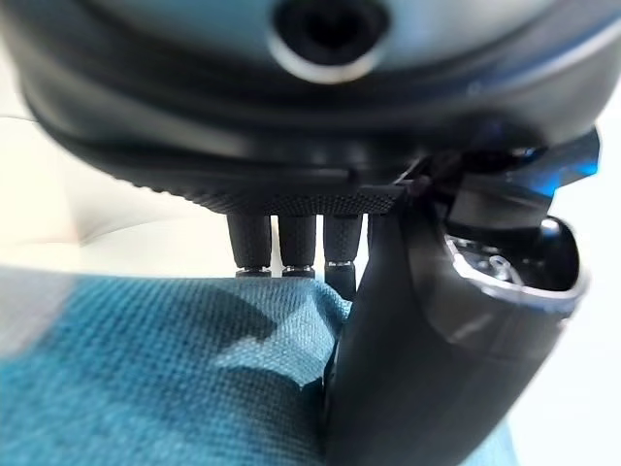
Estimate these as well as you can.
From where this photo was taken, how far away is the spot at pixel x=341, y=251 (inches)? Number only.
5.3
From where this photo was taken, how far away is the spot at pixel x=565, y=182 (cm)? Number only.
6.5
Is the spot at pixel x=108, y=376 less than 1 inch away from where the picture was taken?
no
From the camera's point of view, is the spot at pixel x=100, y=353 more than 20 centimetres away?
no
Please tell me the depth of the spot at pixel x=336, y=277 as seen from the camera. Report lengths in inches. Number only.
5.6
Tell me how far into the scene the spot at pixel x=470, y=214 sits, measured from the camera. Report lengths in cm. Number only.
6.7
